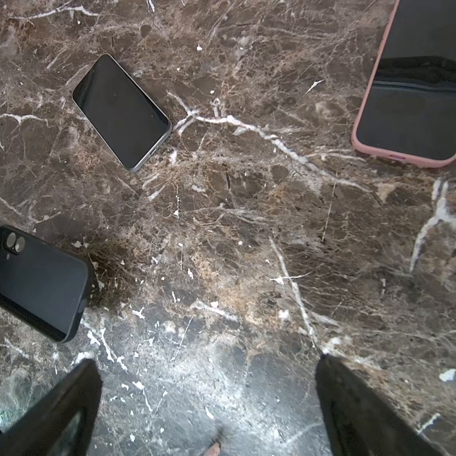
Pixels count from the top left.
**Work out how much the end effector should move sideways and vertically to point at the pink-cased phone seen at (423, 162). Give it in millimetres.**
164 millimeters to the right and 41 millimeters up.

**Work out how much the end effector should move sideways and vertically to point at the bare phone seen at (132, 125). Give it in millimetres.**
84 millimeters to the left and 52 millimeters up.

**Measure the sideways offset of the black phone case seen at (40, 277) from the jaws. Give it in millimetres.**
Estimate: 167 millimeters to the left.

